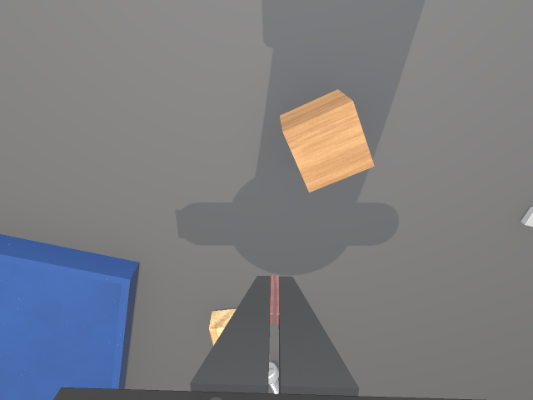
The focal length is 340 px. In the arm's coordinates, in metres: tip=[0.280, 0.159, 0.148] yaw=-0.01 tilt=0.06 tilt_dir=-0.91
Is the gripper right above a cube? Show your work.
Cube: pixel (326, 140)
Going straight down, the gripper lands at: (272, 220)
Offset right in the picture ≈ 0.025 m
Offset up in the picture ≈ 0.065 m
Picture right, in the arm's axes = (cos(yaw), sin(yaw)) = (cos(-0.01), sin(-0.01)) = (1.000, -0.010)
Picture up, in the arm's axes = (-sin(yaw), cos(yaw)) = (0.010, 1.000)
Move = offset right * picture right + offset up * picture up = 0.025 * (1.000, -0.010) + 0.065 * (0.010, 1.000) = (0.026, 0.065) m
Goal = tip + move = (0.280, 0.159) + (0.026, 0.065) = (0.306, 0.224) m
Length of the move = sqrt(0.026^2 + 0.065^2) = 0.070 m
Lined up (within 0.02 m)? 0.070 >= 0.02, so no
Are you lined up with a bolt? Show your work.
Bolt: pixel (273, 377)
Going straight down, the gripper lands at: (272, 220)
Offset right in the picture ≈ 0.002 m
Offset up in the picture ≈ -0.140 m
Picture right, in the arm's axes = (cos(yaw), sin(yaw)) = (cos(-0.01), sin(-0.01)) = (1.000, -0.010)
Picture up, in the arm's axes = (-sin(yaw), cos(yaw)) = (0.010, 1.000)
Move = offset right * picture right + offset up * picture up = 0.002 * (1.000, -0.010) + (-0.140) * (0.010, 1.000) = (0.001, -0.140) m
Goal = tip + move = (0.280, 0.159) + (0.001, -0.140) = (0.281, 0.019) m
Length of the move = sqrt(0.001^2 + (-0.140)^2) = 0.140 m
Lined up (within 0.02 m)? 0.140 >= 0.02, so no
